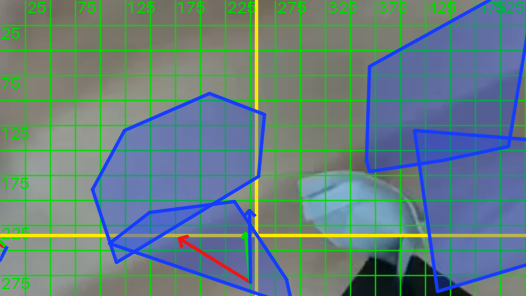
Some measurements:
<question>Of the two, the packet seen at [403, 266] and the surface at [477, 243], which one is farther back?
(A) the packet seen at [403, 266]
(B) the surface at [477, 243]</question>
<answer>B</answer>
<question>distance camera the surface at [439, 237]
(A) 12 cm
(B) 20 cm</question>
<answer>A</answer>
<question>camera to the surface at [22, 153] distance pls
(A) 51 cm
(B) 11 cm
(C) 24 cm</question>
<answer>B</answer>
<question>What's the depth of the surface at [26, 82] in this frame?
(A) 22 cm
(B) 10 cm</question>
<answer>B</answer>
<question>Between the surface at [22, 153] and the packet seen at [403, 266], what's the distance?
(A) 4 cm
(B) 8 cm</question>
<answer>B</answer>
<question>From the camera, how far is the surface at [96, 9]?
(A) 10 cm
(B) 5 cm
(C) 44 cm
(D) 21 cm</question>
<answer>A</answer>
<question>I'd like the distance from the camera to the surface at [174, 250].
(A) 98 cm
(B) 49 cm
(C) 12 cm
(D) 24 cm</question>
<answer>C</answer>
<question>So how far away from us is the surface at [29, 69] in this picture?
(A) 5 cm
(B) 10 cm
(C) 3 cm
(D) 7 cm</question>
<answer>B</answer>
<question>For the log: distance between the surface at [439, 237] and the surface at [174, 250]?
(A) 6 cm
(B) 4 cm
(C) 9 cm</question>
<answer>A</answer>
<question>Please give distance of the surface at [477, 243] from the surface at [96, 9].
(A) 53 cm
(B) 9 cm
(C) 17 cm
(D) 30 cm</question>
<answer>B</answer>
